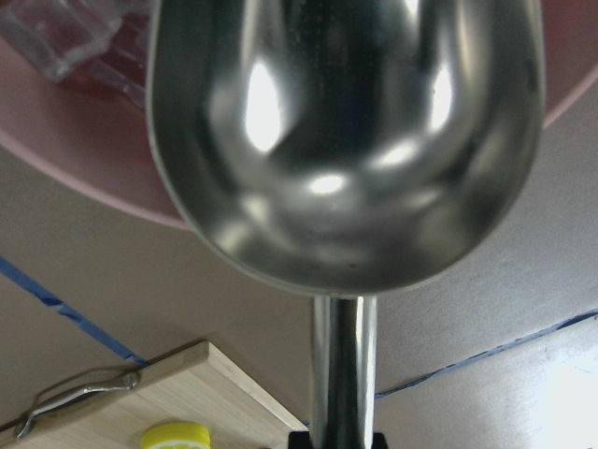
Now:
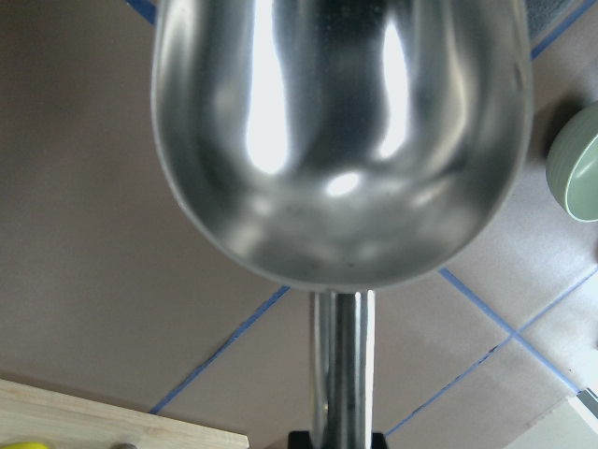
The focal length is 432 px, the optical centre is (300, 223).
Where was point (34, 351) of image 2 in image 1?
[274, 332]
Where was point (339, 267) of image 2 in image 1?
moved
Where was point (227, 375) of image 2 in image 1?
[393, 408]
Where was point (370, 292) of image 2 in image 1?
on the gripper
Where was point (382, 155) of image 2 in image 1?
moved
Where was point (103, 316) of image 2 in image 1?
hidden
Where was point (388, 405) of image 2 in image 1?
out of view
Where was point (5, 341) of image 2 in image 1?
[260, 314]
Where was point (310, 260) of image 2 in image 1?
moved
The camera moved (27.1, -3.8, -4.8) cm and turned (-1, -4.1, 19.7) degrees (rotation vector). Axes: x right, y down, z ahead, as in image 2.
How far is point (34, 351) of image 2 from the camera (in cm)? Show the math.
Same point in image 1: (274, 332)
Lens distortion: small
Corrected for the turn = (274, 332) rotated by (1, 4.1, -19.7) degrees = (341, 321)
Parallax in x = 341 - 34 = 307 px
Pixels from centre = 341 - 300 = 41 px
Depth = (focal length * move right - pixels from centre * move ahead) / parallax = (432 * 27.1 - 41 * (-4.8)) / 307 = (11707.2 - (-196.8)) / 307 = 11904 / 307 = 38.8 cm
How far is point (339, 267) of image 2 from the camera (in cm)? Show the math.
Same point in image 1: it moved, so can't triangulate
Depth: about 11.7 cm
